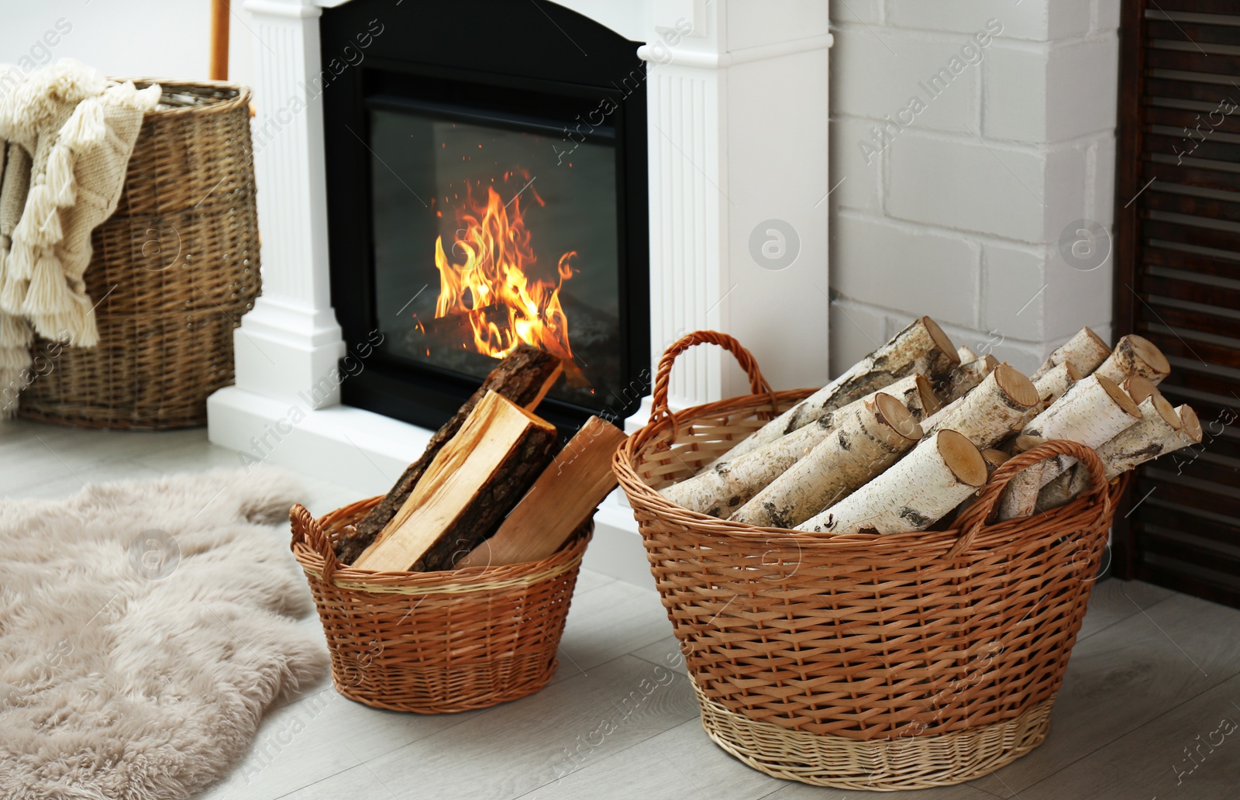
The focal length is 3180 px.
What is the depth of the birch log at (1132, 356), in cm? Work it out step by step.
Edges: (1095, 370), (1170, 370)
Actual size ≈ 7.9 cm
Apparent size = 1170 - 1095 = 75 px
Distance from the camera = focal length × actual size / apparent size = 3180 × 7.9 / 75 = 335.0 cm
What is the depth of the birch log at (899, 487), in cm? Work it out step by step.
Edges: (806, 531), (955, 431)
Actual size ≈ 18.0 cm
Apparent size = √((955 - 806)² + (531 - 431)²) = 179 px
Distance from the camera = focal length × actual size / apparent size = 3180 × 18.0 / 179 = 319.8 cm
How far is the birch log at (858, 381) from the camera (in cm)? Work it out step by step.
Edges: (703, 470), (927, 316)
Actual size ≈ 29.5 cm
Apparent size = √((927 - 703)² + (470 - 316)²) = 272 px
Distance from the camera = focal length × actual size / apparent size = 3180 × 29.5 / 272 = 344.9 cm
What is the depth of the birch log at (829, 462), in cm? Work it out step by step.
Edges: (758, 526), (900, 401)
Actual size ≈ 19.5 cm
Apparent size = √((900 - 758)² + (526 - 401)²) = 189 px
Distance from the camera = focal length × actual size / apparent size = 3180 × 19.5 / 189 = 328.1 cm
